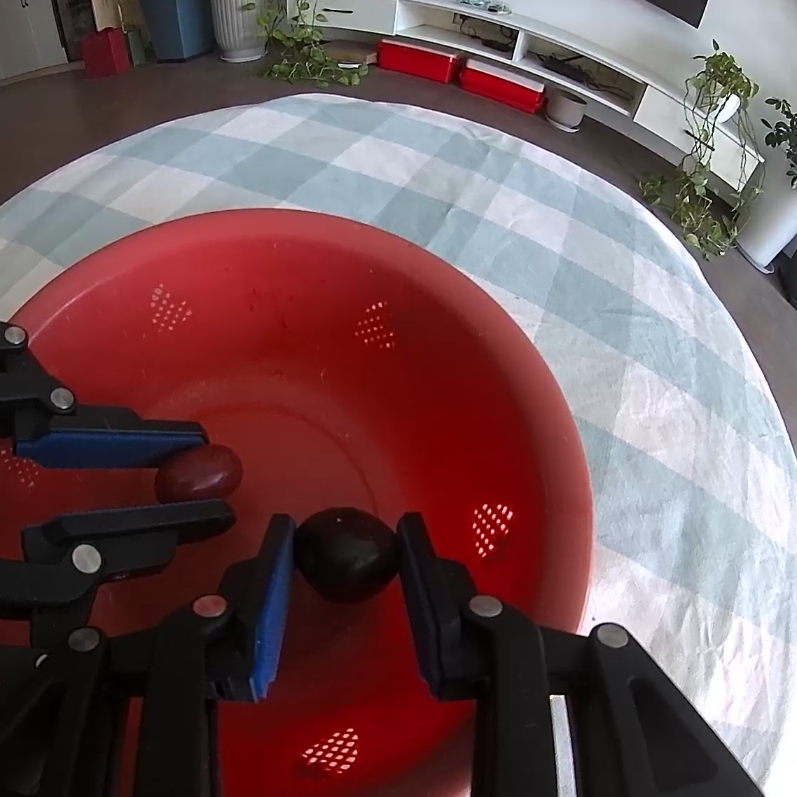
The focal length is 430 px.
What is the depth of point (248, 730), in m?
0.100
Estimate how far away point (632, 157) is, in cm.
129.1
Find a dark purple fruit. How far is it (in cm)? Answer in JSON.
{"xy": [344, 549], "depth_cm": 10.5}
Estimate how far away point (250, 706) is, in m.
0.111
